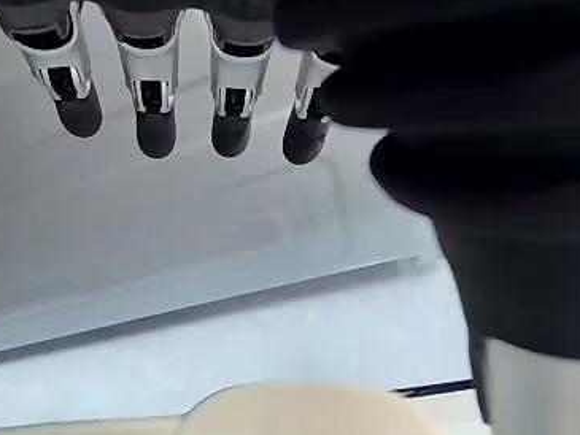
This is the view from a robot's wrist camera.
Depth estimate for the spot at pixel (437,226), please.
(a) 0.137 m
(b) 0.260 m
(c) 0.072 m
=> (c)
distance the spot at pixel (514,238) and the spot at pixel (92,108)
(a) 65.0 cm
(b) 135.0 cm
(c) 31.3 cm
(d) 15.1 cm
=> (d)
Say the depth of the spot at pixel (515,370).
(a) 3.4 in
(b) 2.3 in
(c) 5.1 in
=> (a)
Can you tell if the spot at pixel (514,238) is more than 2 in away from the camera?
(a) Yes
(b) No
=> (a)
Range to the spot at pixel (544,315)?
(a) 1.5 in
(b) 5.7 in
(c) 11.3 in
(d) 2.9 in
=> (d)
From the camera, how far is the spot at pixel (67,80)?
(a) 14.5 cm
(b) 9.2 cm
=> (a)
